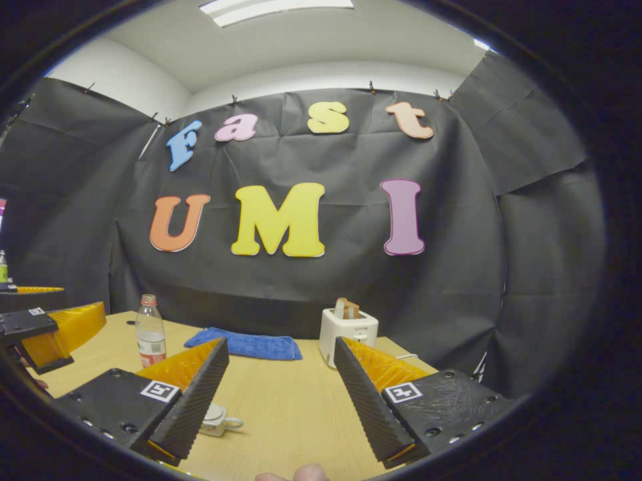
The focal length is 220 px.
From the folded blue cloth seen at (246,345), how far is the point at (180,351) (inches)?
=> 8.3 inches
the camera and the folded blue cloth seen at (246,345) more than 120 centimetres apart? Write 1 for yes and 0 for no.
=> 0
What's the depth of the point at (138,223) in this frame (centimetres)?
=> 76.0 centimetres
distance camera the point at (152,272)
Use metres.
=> 0.703 metres
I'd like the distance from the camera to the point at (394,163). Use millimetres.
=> 768 millimetres
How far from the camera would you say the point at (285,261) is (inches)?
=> 28.9 inches
